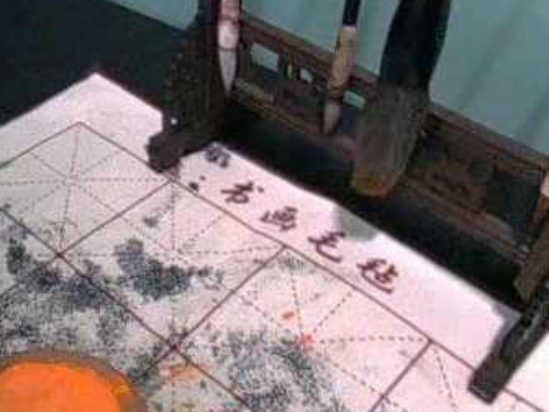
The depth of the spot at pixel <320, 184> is 0.45 m.
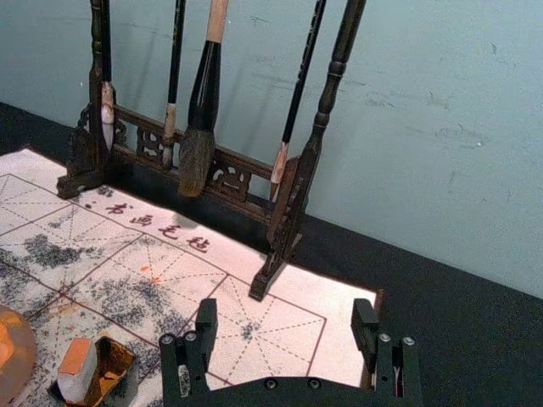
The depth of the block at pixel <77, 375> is 0.15 m.
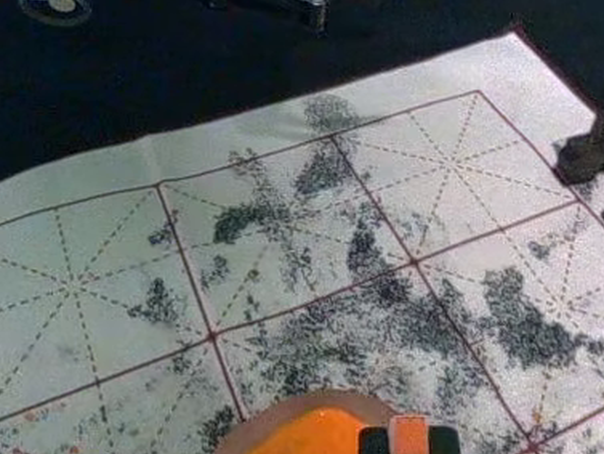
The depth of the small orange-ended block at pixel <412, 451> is 0.15 m.
